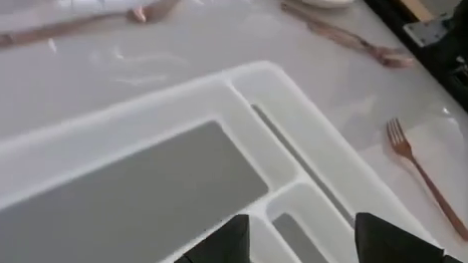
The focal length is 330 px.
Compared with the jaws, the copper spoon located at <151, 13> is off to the left.
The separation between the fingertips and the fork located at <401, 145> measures 14.4 inches.
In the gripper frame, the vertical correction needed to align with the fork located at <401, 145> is 2.2 inches down.
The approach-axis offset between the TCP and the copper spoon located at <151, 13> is 12.9 inches.
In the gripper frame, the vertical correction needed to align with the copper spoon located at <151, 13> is 4.1 inches up.
